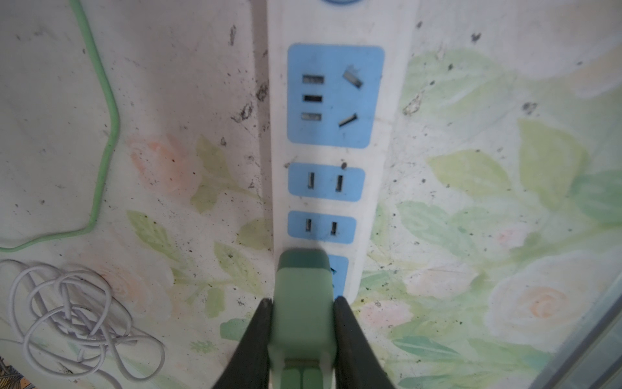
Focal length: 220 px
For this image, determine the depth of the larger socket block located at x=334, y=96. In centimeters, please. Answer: 8.3
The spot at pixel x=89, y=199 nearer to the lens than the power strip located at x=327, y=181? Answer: No
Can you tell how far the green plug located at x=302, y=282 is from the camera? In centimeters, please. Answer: 9.2
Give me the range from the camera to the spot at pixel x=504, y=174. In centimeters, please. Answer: 11.6
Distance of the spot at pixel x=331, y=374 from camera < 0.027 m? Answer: No
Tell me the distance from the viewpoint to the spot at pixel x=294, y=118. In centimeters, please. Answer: 8.8
